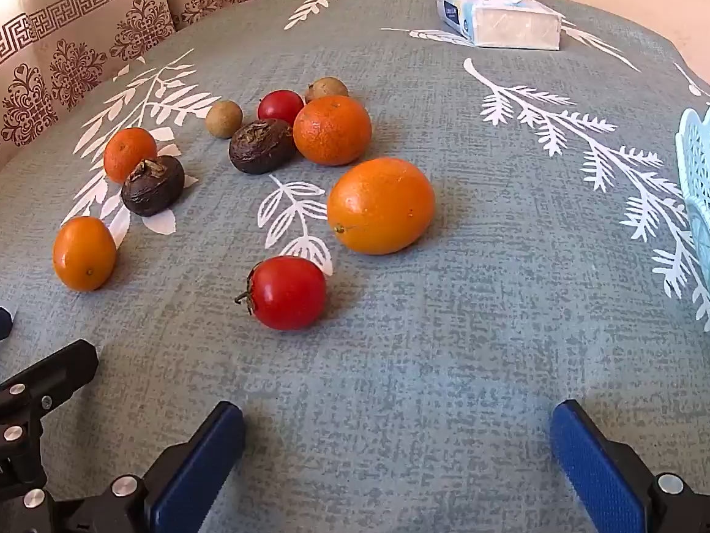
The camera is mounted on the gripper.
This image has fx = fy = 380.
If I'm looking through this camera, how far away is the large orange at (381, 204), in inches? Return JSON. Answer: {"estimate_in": 5.1}
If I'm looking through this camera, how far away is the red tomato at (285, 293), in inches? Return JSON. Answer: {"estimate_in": 4.6}
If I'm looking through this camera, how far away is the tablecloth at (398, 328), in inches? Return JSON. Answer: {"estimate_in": 5.1}
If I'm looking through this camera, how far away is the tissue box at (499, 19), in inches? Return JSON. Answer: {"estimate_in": 10.1}
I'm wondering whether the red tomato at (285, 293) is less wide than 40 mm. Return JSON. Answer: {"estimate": true}
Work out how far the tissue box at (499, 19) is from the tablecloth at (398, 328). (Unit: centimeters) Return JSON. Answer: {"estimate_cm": 30.5}
